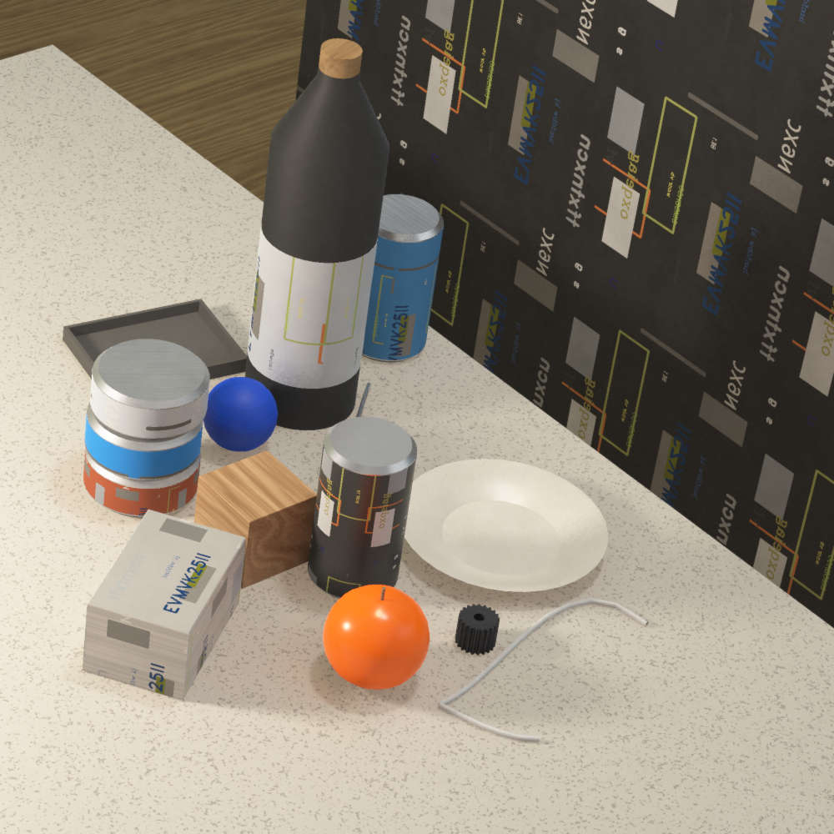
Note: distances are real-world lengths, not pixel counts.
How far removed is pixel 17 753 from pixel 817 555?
0.918m

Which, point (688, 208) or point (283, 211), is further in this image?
point (688, 208)

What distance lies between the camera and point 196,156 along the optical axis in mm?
2590

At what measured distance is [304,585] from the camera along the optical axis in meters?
2.137

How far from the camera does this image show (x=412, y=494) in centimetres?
221.2

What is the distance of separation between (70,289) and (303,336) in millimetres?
260

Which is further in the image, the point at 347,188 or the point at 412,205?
the point at 412,205

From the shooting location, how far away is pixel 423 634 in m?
2.031

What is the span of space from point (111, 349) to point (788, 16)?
66.5 cm

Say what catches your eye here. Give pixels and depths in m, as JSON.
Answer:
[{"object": "bottle", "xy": [319, 245], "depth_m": 2.187}, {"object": "gear", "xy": [477, 629], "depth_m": 2.085}]

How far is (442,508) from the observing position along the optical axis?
2.218 metres

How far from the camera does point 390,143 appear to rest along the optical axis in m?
2.907

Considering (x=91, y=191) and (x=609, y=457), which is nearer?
(x=91, y=191)

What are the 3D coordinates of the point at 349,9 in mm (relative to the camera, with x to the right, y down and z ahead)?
(-65, -396, 2888)

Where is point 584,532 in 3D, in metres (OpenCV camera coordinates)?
(0.124, 0.086, 2.207)

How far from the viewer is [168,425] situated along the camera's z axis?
83.79 inches

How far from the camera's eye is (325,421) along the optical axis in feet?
7.507

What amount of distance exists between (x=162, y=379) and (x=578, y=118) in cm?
68.5
